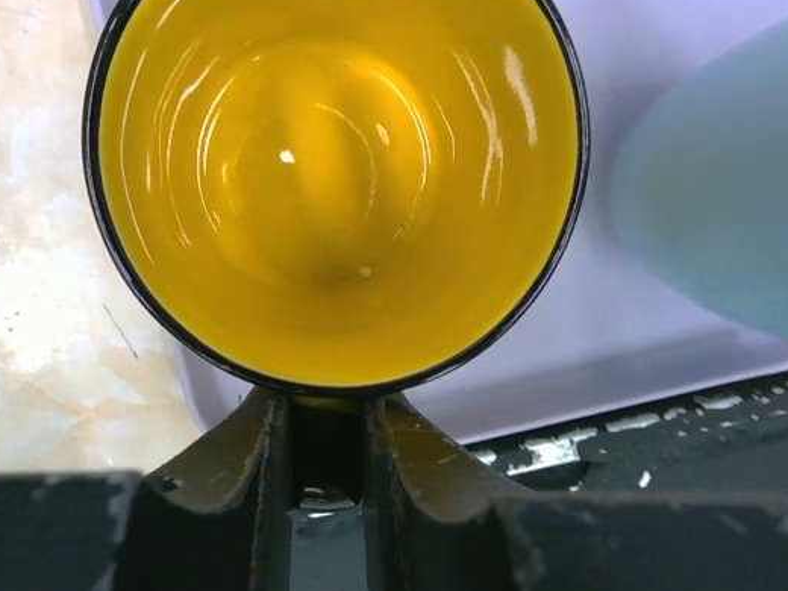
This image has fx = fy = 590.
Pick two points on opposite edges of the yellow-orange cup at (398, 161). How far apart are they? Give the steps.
True size ≈ 8.6 cm
Edge pixels: (99, 161), (576, 161)
Size in pixels = 576 - 99 = 477 px
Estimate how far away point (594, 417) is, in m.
0.207
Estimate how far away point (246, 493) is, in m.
0.078
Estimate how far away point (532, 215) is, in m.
0.116
